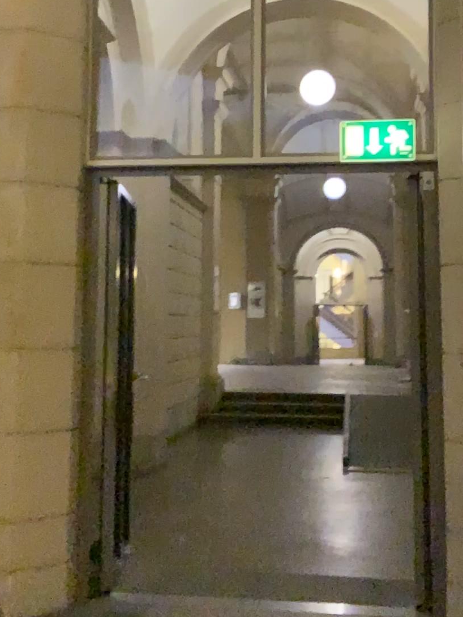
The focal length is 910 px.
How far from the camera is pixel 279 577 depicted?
489 centimetres

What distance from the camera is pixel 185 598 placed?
4551mm

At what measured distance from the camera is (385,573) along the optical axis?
16.4ft

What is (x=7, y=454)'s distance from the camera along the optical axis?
14.3 feet

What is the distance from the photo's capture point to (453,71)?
13.1ft

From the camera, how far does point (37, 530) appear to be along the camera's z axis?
438cm

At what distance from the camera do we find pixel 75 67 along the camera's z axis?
175 inches

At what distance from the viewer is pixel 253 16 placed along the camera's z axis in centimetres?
452

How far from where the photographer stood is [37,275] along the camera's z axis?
4397mm
